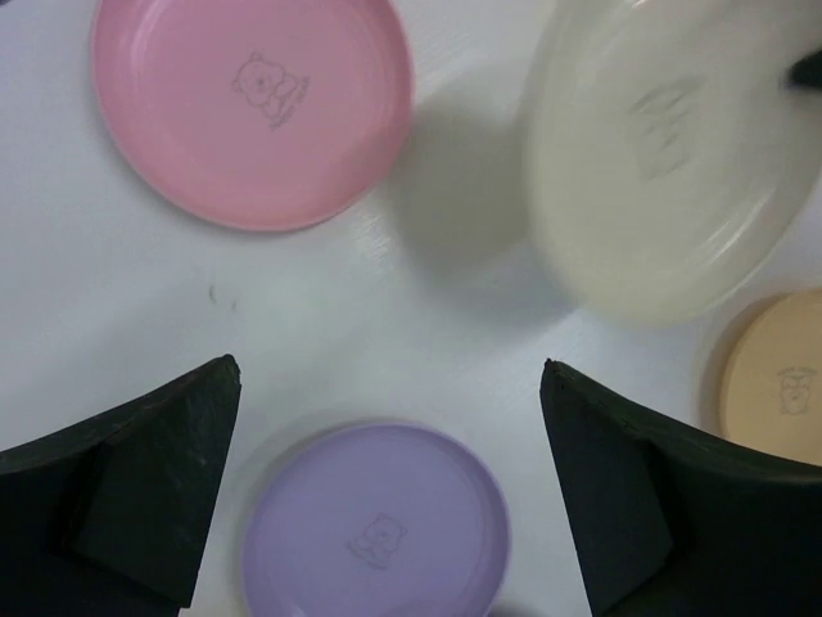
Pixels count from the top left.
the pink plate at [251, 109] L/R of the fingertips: left
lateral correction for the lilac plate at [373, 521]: left
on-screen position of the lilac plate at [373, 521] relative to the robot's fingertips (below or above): below
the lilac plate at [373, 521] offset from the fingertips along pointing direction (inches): 1.6
